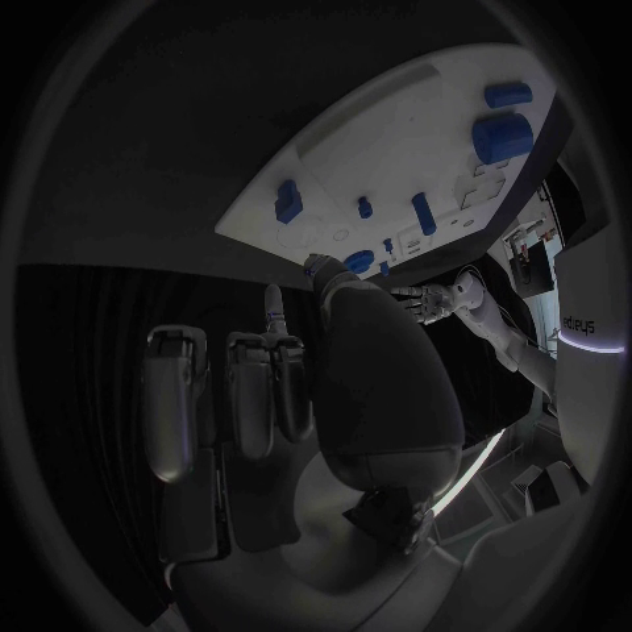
Q1. Camera-to-point (x=403, y=158) range? Tell me briefly.
A1. Approximately 11.4 centimetres.

Q2. Camera-to-point (x=412, y=194) range? Tell me briefly.
A2. Approximately 15.7 centimetres.

Q3. Camera-to-point (x=308, y=210) range? Tell me briefly.
A3. Approximately 17.8 centimetres.

Q4. Camera-to-point (x=208, y=175) range? Tell me briefly.
A4. Approximately 11.3 centimetres.

Q5. Camera-to-point (x=410, y=267) range? Tell me briefly.
A5. Approximately 49.6 centimetres.

Q6. Camera-to-point (x=174, y=170) range? Tell me briefly.
A6. Approximately 9.5 centimetres.

